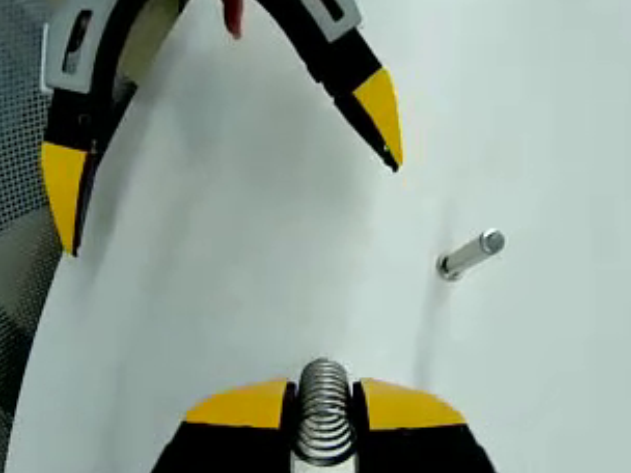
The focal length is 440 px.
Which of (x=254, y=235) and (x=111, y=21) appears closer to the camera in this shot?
(x=111, y=21)

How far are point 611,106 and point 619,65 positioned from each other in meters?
0.056

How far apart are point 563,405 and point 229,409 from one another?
222 mm

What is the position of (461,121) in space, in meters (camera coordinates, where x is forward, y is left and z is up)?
(0.267, -0.095, 0.073)

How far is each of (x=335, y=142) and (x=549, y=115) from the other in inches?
6.27

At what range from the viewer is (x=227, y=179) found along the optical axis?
246 mm

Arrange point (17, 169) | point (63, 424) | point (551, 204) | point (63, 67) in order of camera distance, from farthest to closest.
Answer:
point (551, 204) > point (17, 169) > point (63, 424) > point (63, 67)

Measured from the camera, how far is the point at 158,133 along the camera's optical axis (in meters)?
0.251

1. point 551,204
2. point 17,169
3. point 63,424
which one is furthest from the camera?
point 551,204

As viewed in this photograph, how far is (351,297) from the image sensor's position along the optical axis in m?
0.233

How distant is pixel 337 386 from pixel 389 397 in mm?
18

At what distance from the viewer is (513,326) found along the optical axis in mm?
233

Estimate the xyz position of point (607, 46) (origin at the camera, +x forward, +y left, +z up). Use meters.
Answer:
(0.300, -0.261, 0.160)

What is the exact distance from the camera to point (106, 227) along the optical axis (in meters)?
0.234

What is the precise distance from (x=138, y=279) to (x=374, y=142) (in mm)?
145

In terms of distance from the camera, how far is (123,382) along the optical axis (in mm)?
213

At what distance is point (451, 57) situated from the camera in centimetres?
28.1

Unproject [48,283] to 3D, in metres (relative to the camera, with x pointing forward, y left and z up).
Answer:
(0.257, 0.179, -0.037)

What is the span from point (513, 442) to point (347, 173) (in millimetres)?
188

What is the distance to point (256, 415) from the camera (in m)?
0.088

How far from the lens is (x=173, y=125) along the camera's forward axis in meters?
0.253

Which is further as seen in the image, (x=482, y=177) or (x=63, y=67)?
(x=482, y=177)

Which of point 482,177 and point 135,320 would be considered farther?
point 482,177
